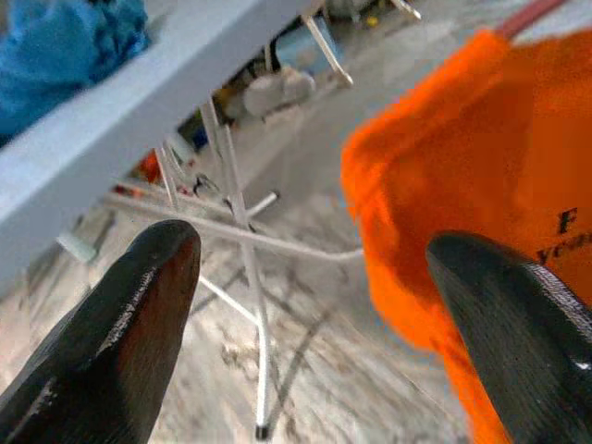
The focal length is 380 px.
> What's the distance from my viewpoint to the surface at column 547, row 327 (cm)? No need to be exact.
6
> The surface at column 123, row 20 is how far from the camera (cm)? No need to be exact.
53
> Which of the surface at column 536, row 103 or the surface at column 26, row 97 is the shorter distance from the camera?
surface at column 536, row 103
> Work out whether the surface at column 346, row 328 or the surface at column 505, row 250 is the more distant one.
surface at column 346, row 328
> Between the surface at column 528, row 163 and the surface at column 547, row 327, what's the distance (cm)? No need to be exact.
19
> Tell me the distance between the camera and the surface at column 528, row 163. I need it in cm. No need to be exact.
22
